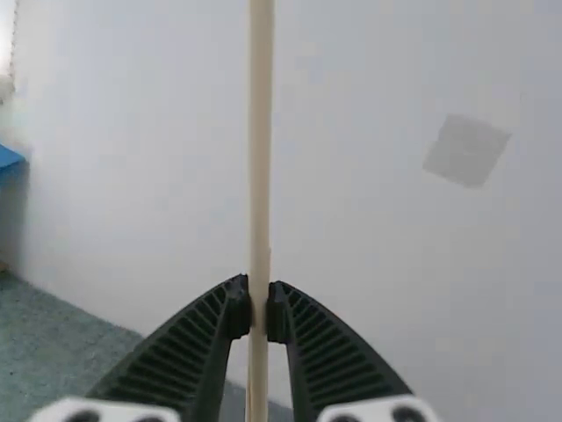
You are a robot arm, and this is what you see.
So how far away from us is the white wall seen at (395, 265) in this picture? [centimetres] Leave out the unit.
42.9
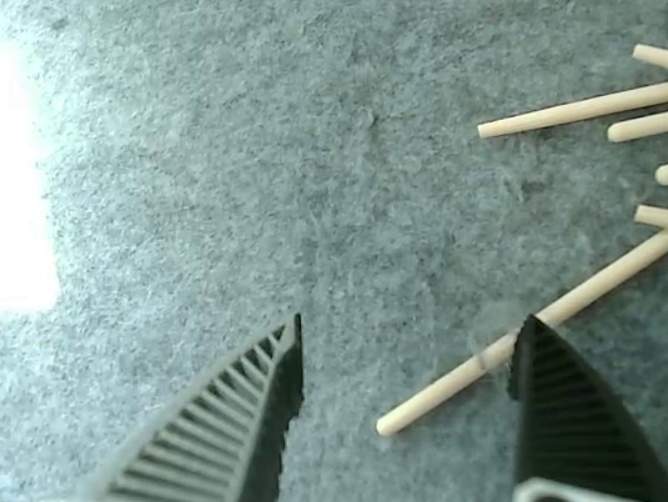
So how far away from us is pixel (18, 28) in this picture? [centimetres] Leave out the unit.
29.6
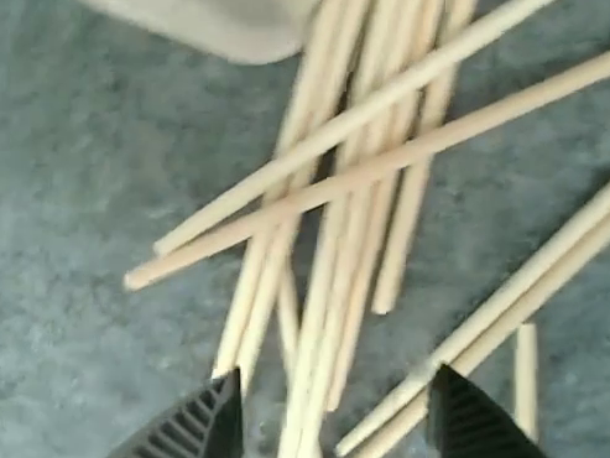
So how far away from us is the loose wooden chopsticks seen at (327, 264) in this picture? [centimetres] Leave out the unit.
15.1
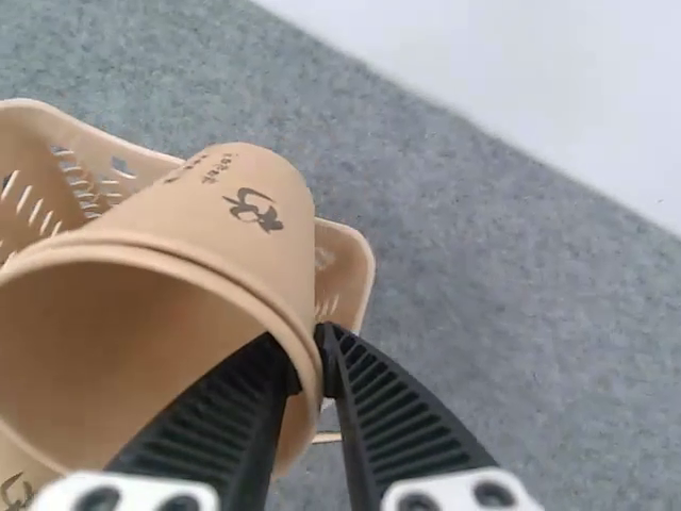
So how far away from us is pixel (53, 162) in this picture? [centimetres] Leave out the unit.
19.7
